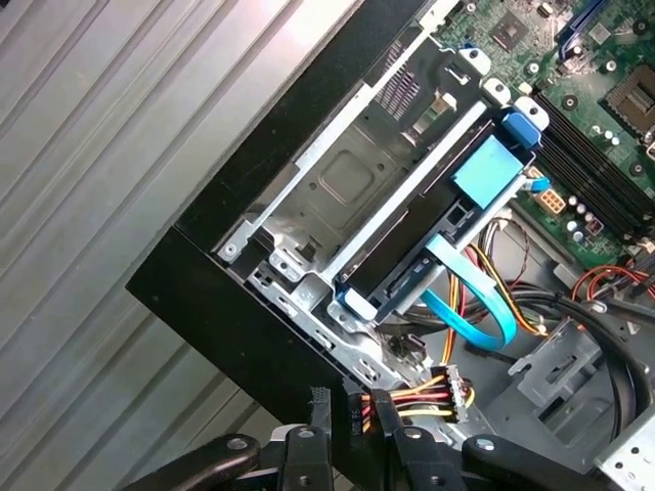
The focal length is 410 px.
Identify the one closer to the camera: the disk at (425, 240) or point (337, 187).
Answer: the disk at (425, 240)
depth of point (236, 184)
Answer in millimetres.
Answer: around 165 millimetres
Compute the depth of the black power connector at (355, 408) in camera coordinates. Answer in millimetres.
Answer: around 162 millimetres
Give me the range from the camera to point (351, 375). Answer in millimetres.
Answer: around 178 millimetres
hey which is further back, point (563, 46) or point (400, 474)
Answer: point (563, 46)
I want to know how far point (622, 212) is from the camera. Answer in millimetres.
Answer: around 312 millimetres
